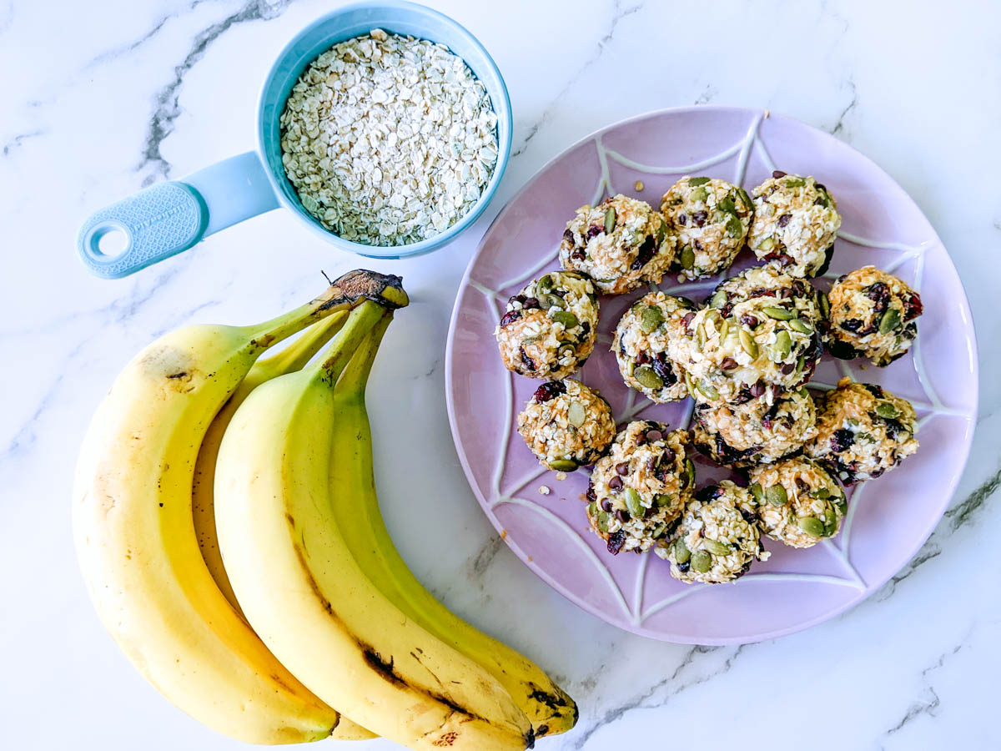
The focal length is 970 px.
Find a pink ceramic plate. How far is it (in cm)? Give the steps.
Pixel: (562, 511)
Opposite edges: (659, 115), (762, 636)
Size in the image = √((762 - 659)² + (636 - 115)²) = 531 px
Physical size ≈ 20.4 cm
Depth = focal length × physical size / size in the image = 970 × 20.4 / 531 = 37.3 cm
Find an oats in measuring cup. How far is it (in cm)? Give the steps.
Pixel: (389, 139)
Opposite edges: (282, 137), (496, 139)
Size in the image = √((496 - 282)² + (139 - 137)²) = 214 px
Physical size ≈ 8.0 cm
Depth = focal length × physical size / size in the image = 970 × 8.0 / 214 = 36.3 cm
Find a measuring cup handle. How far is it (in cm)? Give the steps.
Pixel: (175, 215)
Opposite edges: (81, 255), (265, 175)
Size in the image = √((265 - 81)² + (255 - 175)²) = 201 px
Physical size ≈ 6.9 cm
Depth = focal length × physical size / size in the image = 970 × 6.9 / 201 = 33.3 cm
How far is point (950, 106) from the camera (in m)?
0.399
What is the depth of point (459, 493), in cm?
39.8
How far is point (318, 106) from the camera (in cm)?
36.1
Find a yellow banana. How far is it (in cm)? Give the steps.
Pixel: (396, 572)
Opposite edges: (336, 389), (537, 737)
Size in the image = √((537 - 336)² + (737 - 389)²) = 402 px
Physical size ≈ 15.0 cm
Depth = focal length × physical size / size in the image = 970 × 15.0 / 402 = 36.2 cm
